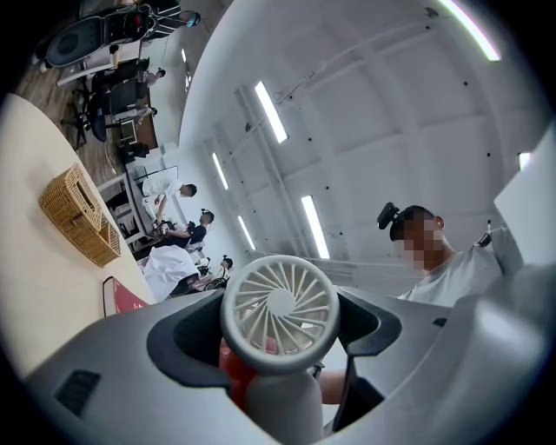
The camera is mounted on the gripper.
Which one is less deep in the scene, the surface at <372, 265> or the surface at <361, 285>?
The surface at <372, 265>.
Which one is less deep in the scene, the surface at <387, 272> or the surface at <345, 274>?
The surface at <387, 272>.
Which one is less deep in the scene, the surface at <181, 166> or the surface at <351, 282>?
The surface at <351, 282>.
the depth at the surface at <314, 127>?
229 centimetres.
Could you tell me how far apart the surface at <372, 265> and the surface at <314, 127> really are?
310 centimetres.
